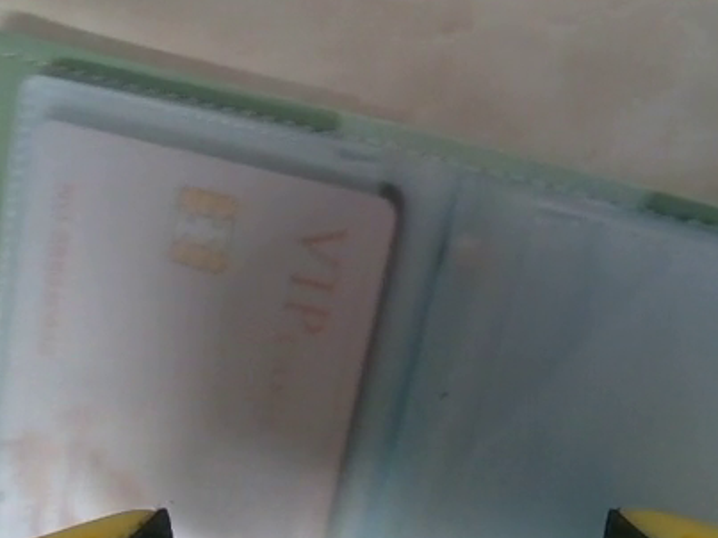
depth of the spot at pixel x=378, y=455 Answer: 0.102m
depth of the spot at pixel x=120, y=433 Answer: 0.109m
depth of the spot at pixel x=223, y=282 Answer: 0.103m
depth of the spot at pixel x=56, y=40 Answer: 0.110m
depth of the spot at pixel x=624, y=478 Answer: 0.095m
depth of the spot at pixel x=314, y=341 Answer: 0.102m
